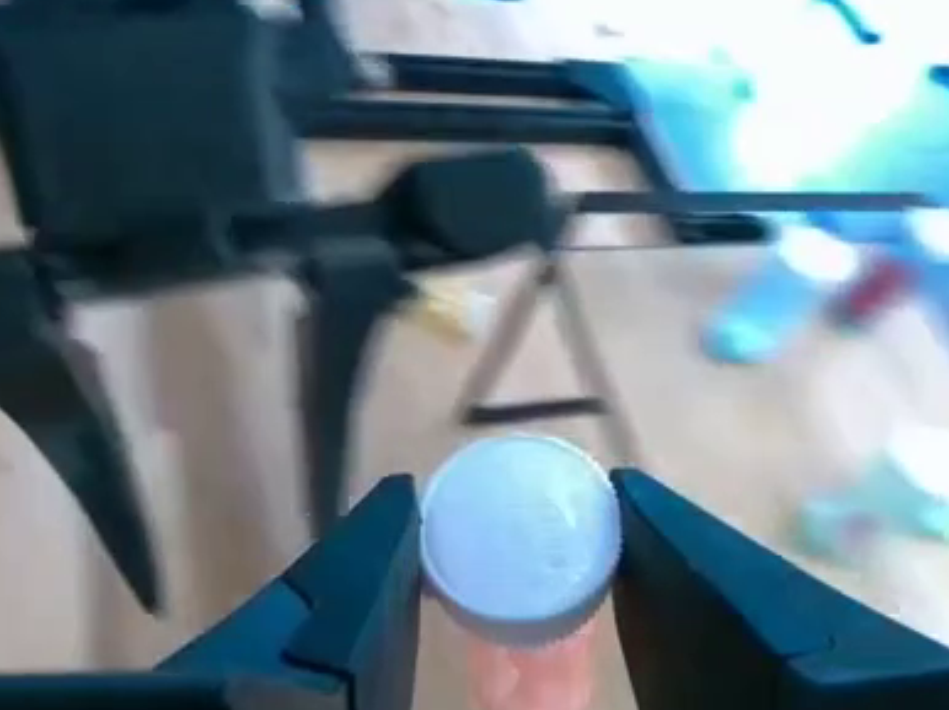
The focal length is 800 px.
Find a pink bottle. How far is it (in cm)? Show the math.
Position in the image: (517, 499)
Edges: (431, 587), (608, 587)
Apparent size = 608 - 431 = 177 px
Physical size ≈ 2.0 cm
Depth = focal length × physical size / apparent size = 800 × 2.0 / 177 = 9.0 cm
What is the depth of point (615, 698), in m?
0.399
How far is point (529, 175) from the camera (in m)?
0.213
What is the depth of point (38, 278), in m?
0.172
